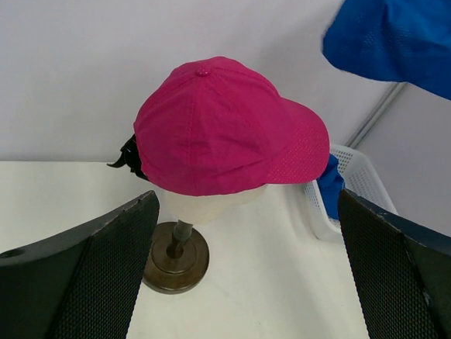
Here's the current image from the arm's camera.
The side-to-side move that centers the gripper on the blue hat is twenty-two centimetres to the right.
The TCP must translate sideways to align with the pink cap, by three centimetres to the left.
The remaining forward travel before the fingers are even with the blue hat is twenty-nine centimetres.
